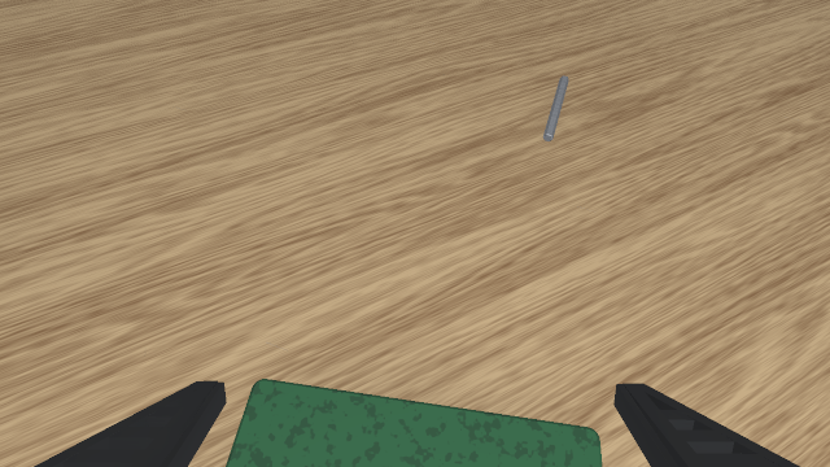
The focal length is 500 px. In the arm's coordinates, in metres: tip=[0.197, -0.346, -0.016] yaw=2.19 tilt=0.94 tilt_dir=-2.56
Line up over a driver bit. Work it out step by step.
Driver bit: at (555, 109)
Spot straight below the gripper: (410, 453)
Offset right in the picture ~ 0.082 m
Offset up in the picture ~ 0.196 m
Picture right, in the arm's axes = (cos(yaw), sin(yaw)) = (cos(2.19), sin(2.19)) = (-0.580, 0.814)
Picture up, in the arm's axes = (-sin(yaw), cos(yaw)) = (-0.814, -0.580)
Move = offset right * picture right + offset up * picture up = 0.082 * (-0.580, 0.814) + 0.196 * (-0.814, -0.580) = (-0.207, -0.047) m
Goal = tip + move = (0.197, -0.346) + (-0.207, -0.047) = (-0.010, -0.393) m
Length of the move = sqrt((-0.207)**2 + (-0.047)**2) = 0.212 m
Lined up before the move (within 0.02 m)? 0.212 >= 0.02, so no
